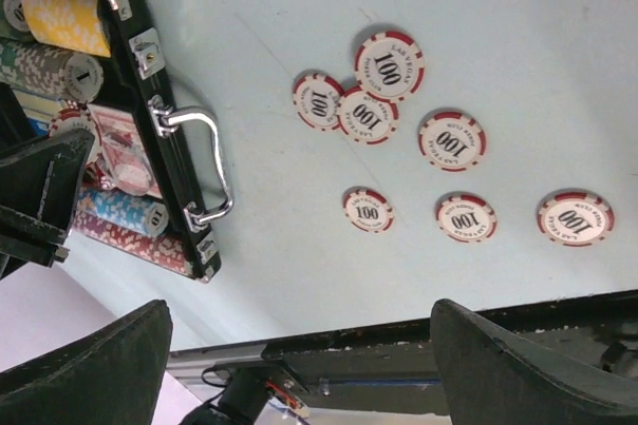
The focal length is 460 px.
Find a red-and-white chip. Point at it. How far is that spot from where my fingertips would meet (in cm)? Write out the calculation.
Where the fingertips would meet: at (298, 308), depth ~ 14.9 cm
Red-and-white chip: at (388, 68), depth ~ 26.0 cm
Ahead = object depth - fingertip depth = 26.0 - 14.9 = 11.1 cm
Right of the fingertips ~ 5.1 cm
Down from the fingertips ~ -12.5 cm
Total distance = sqrt(ahead**2 + right**2 + down**2) = sqrt(11.1**2 + 5.1**2 + (-12.5)**2) = 17.5 cm
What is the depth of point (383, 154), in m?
0.306
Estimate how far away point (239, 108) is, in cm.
34.0
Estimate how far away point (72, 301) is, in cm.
83.5
